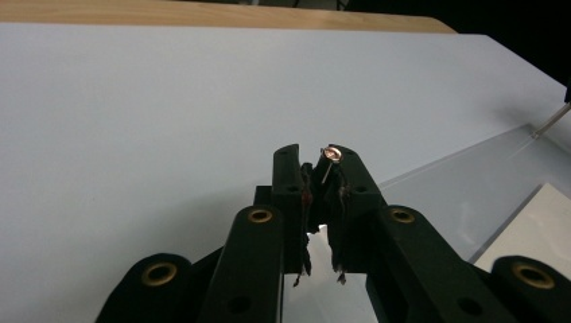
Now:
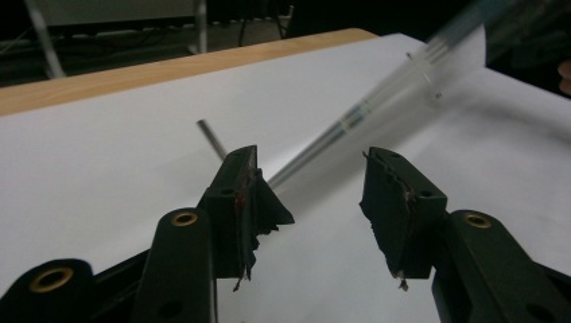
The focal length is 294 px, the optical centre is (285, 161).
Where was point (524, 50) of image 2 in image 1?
out of view
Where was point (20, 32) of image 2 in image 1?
out of view
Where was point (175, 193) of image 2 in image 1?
[170, 184]
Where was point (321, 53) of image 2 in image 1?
[392, 36]
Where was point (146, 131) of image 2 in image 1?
[156, 85]
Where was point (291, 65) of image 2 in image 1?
[356, 43]
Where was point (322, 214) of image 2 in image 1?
hidden
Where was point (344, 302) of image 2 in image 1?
out of view
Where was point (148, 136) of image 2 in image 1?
[157, 93]
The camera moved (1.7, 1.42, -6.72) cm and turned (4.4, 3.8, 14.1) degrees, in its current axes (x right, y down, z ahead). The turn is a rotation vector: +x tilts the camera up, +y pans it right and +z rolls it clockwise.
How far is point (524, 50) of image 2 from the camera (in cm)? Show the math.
In image 1: out of view, so can't triangulate
Estimated depth ≈ 26.5 cm
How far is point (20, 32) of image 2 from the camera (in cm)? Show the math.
In image 1: out of view, so can't triangulate
Estimated depth ≈ 155.9 cm
